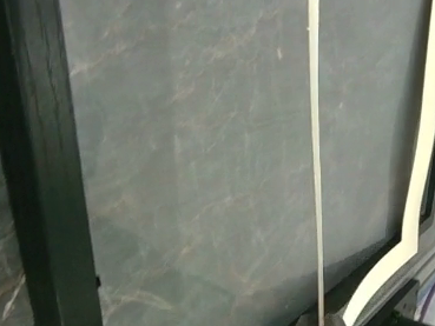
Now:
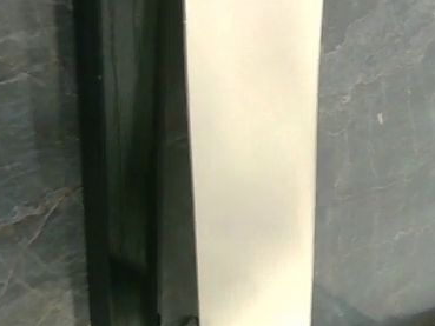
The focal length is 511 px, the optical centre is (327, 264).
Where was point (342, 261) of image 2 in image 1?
[260, 186]
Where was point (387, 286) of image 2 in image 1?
[296, 216]
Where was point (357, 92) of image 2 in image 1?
[260, 26]
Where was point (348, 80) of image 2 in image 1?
[252, 14]
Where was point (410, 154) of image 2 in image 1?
[304, 90]
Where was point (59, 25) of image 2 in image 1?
out of view
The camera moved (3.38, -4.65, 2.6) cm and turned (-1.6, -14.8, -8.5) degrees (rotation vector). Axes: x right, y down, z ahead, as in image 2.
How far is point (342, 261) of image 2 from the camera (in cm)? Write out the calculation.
In image 1: (260, 186)
Lens distortion: small
With the camera's turn undone = (260, 186) rotated by (1.6, 14.8, 8.5) degrees = (406, 172)
Disparity in y = 172 − 261 = -89 px
Pixels from centre = 172 − 264 = -92 px
Depth = (focal length × move down − pixels from centre × move ahead) ÷ disparity = (511 × (-4.65) − (-92) × 2.6) ÷ (-89) = (-2376.15 − (-239.2)) ÷ (-89) = -2136.95 ÷ (-89) = 24.0 cm
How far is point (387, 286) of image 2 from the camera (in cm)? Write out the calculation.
In image 1: (296, 216)
Lens distortion: small
With the camera's turn undone = (296, 216) rotated by (1.6, 14.8, 8.5) degrees = (438, 206)
Disparity in y = 206 − 286 = -80 px
Pixels from centre = 206 − 264 = -58 px
Depth = (focal length × move down − pixels from centre × move ahead) ÷ disparity = (511 × (-4.65) − (-58) × 2.6) ÷ (-80) = (-2376.15 − (-150.8)) ÷ (-80) = -2225.35 ÷ (-80) = 27.8 cm
